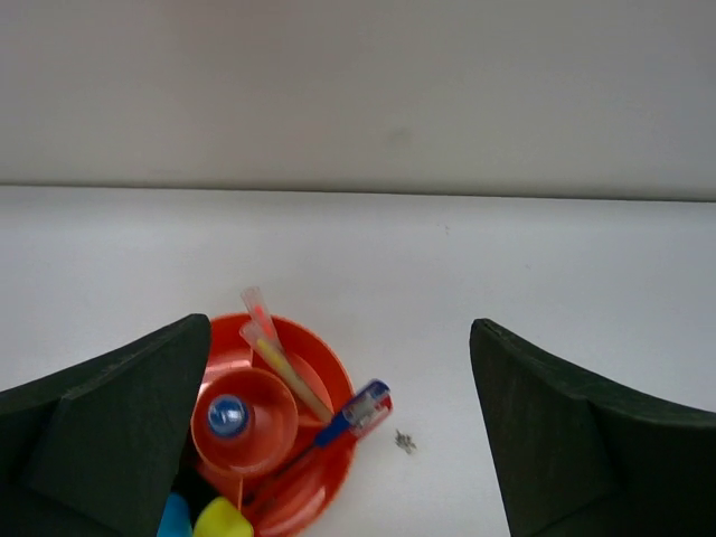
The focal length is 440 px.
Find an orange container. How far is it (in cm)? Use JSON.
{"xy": [307, 497], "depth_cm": 28.3}
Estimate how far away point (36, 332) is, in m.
0.357
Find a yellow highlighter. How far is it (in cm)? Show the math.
Position in the image: (252, 332)
Endpoints: (245, 324), (328, 422)
Span in pixels = sqrt((328 - 245)^2 + (422 - 324)^2) = 128 px
Real span ≈ 8.7 cm
Distance = focal length * real span / span in pixels = 440 * 8.7 / 128 = 29.9 cm
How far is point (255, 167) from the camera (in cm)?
42.1
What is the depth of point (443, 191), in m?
0.508
